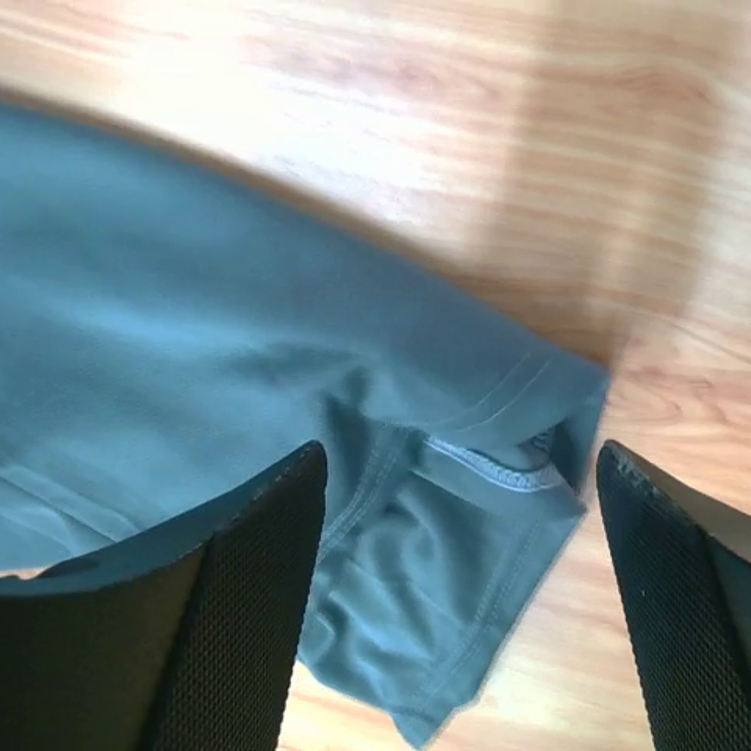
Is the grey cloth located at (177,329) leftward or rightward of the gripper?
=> left
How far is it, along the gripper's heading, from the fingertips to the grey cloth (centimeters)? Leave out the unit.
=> 4.9
